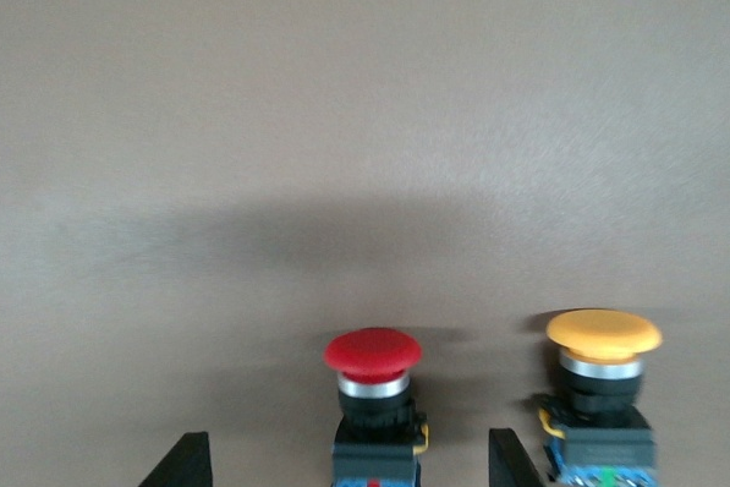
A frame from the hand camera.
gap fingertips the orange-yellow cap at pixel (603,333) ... 10 cm
